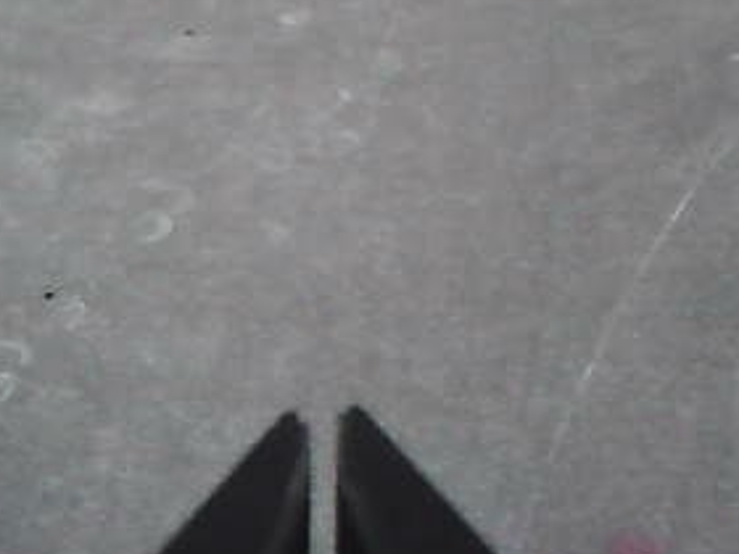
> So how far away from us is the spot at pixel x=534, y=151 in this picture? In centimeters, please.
The depth is 37.9 centimeters.
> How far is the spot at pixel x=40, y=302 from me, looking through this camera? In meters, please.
It's about 0.327 meters away.
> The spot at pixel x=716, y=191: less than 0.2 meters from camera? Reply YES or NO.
NO
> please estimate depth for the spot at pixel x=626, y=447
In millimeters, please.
The camera is 281 millimeters from the spot at pixel x=626, y=447.
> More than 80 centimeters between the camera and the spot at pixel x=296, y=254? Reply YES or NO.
NO
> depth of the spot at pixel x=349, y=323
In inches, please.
It's 12.5 inches away.
